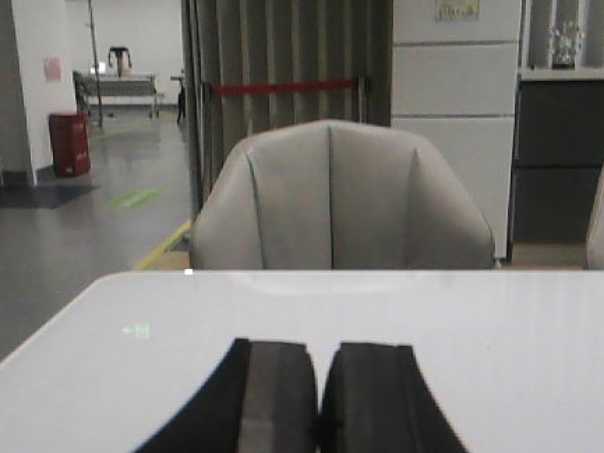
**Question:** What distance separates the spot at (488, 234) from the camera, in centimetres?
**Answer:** Roughly 106.8 centimetres.

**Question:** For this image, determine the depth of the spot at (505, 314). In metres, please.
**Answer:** Roughly 0.749 metres.

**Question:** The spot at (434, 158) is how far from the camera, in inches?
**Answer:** Roughly 45.9 inches.

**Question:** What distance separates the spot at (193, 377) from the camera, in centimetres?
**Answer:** Roughly 62.3 centimetres.

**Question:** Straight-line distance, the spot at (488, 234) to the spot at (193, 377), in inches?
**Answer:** Roughly 23.9 inches.

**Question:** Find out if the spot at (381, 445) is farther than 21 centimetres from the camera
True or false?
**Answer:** False.

